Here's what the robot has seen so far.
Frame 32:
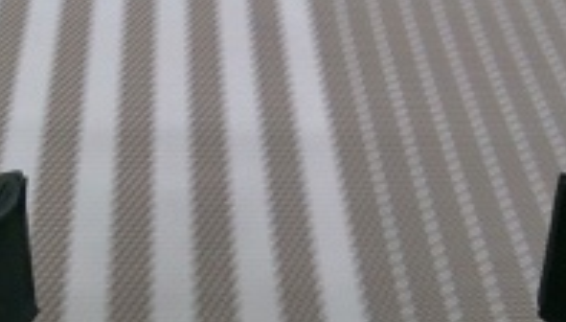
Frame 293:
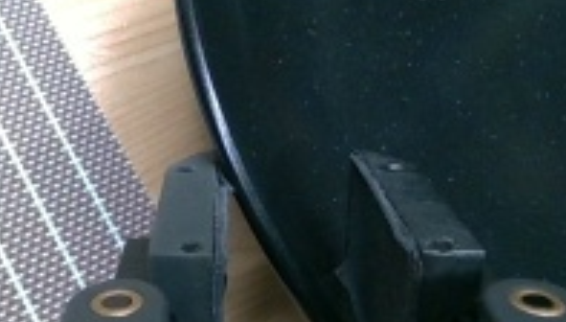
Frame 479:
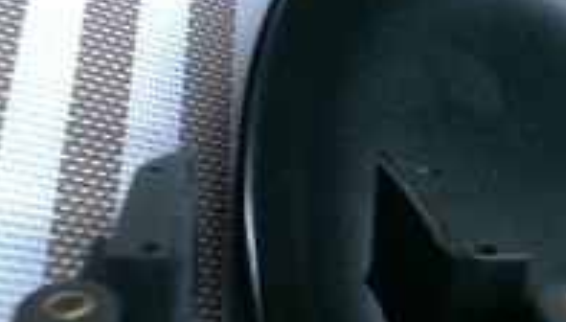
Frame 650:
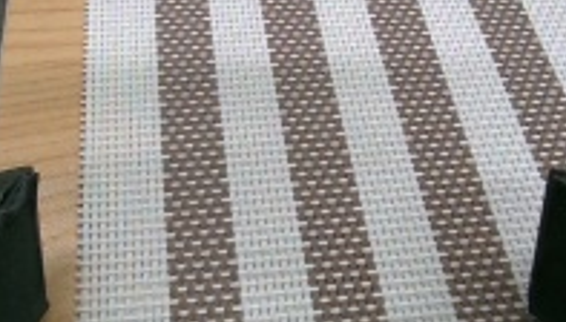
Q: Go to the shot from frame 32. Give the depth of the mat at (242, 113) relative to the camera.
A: Close to 7.9 in.
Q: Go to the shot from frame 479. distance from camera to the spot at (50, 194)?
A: 4.3 in or so.
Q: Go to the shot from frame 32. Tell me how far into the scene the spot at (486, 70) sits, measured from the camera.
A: The camera is 9.0 in from the spot at (486, 70).
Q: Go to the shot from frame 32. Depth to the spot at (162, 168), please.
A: 7.3 in, roughly.
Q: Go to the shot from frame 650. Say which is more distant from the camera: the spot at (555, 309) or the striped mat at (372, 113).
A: The striped mat at (372, 113) is further.
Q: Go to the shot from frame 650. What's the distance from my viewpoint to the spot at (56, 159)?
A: It's roughly 4.4 in from the lens.
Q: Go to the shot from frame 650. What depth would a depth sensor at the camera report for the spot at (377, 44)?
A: I'd estimate 5.2 in.
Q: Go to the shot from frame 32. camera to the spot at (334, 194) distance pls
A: Roughly 7.4 in.
